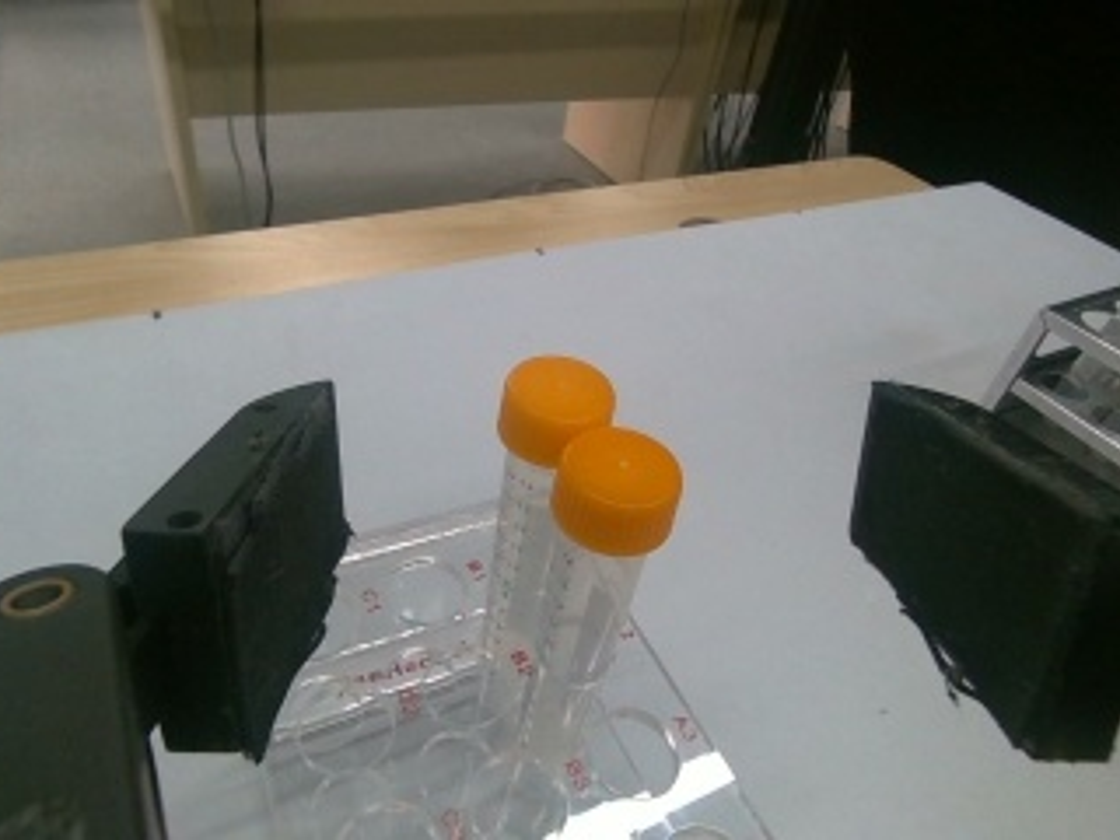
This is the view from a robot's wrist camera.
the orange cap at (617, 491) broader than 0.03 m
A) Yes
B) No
B) No
